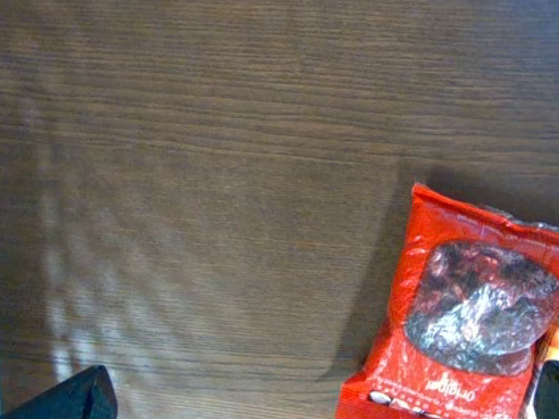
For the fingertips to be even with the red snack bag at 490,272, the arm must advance 14 centimetres.
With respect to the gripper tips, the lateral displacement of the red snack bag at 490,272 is 9 centimetres right.
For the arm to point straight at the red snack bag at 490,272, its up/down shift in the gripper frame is 6 centimetres down.
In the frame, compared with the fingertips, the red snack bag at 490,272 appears higher.
